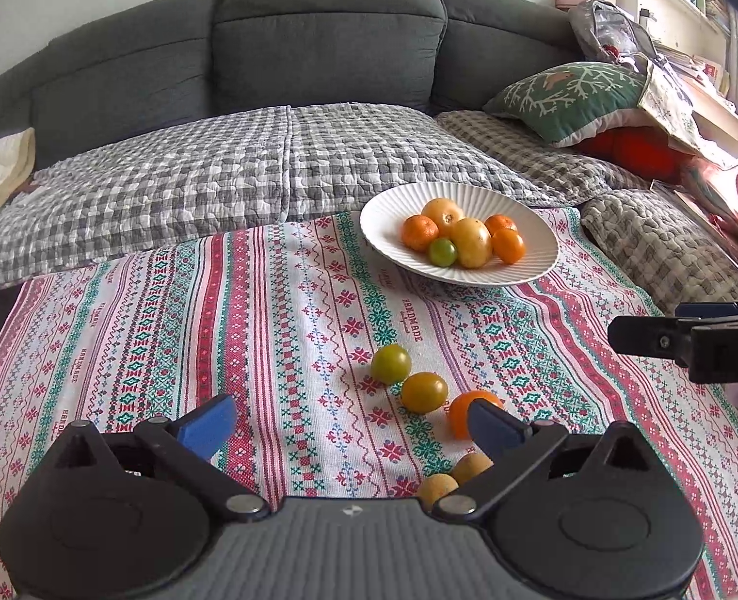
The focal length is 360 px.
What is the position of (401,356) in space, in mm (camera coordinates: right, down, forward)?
(23, 39, 252)

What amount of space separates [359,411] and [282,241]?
0.21 m

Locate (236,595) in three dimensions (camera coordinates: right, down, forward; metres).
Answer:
(-0.018, 0.042, 0.036)

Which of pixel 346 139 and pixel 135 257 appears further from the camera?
pixel 346 139

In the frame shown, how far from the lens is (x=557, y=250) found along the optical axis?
1.079ft

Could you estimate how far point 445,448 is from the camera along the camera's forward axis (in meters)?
0.22

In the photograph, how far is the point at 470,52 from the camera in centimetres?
77.0

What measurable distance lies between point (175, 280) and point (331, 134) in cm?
36.3

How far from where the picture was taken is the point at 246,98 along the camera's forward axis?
752mm

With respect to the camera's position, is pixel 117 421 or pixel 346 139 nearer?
pixel 117 421

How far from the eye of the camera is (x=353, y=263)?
1.185 ft

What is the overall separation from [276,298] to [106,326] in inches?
7.03

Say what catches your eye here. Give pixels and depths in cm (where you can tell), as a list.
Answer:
- dark sofa [314,46]: 70.7 cm
- grey checked quilt [217,177]: 40.3 cm
- green cushion [571,94]: 49.1 cm
- cloth [265,323]: 29.6 cm
- white ribbed plate [396,216]

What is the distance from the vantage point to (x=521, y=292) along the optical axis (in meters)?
0.34

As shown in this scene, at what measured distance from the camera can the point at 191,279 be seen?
1.112 ft

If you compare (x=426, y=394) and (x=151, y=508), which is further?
(x=426, y=394)

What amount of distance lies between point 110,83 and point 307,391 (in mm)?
979

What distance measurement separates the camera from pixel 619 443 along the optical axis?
7.3 cm
